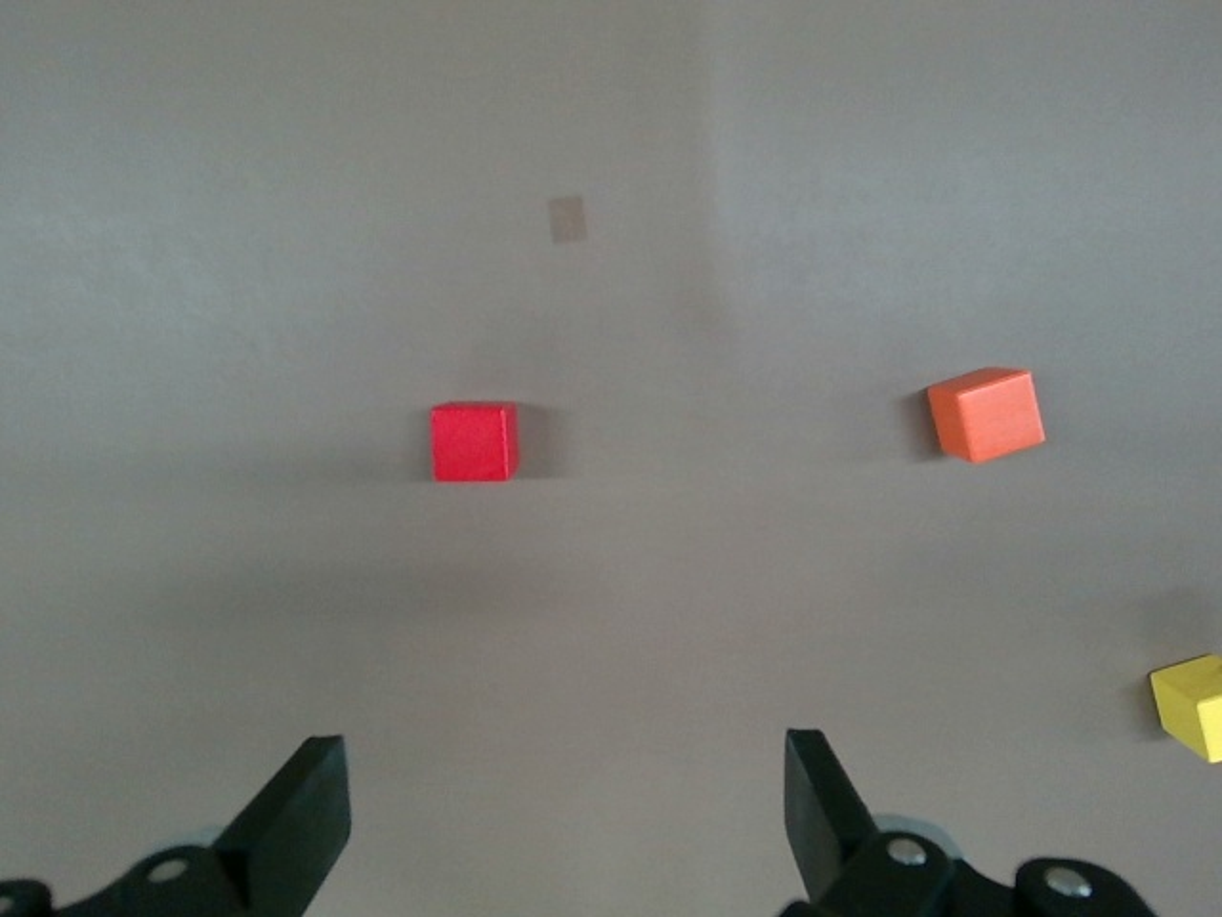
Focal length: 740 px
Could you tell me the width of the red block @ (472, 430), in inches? about 2.1 in
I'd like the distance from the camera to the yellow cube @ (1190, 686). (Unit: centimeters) about 52.8 cm
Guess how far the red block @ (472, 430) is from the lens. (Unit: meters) about 0.473 m
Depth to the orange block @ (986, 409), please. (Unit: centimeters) about 47.2 cm
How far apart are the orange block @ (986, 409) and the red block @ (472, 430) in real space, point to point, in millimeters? about 329 mm
